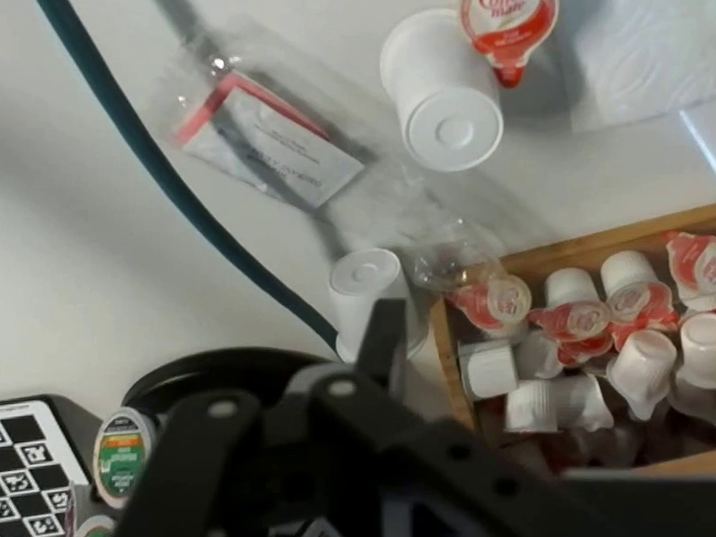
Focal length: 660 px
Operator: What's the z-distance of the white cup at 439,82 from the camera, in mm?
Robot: 232 millimetres
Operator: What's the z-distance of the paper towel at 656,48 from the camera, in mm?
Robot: 275 millimetres
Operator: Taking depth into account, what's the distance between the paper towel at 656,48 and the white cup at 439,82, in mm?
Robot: 102 millimetres
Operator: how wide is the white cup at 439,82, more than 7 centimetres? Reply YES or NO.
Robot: NO
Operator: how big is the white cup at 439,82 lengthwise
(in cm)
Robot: 6.3 centimetres
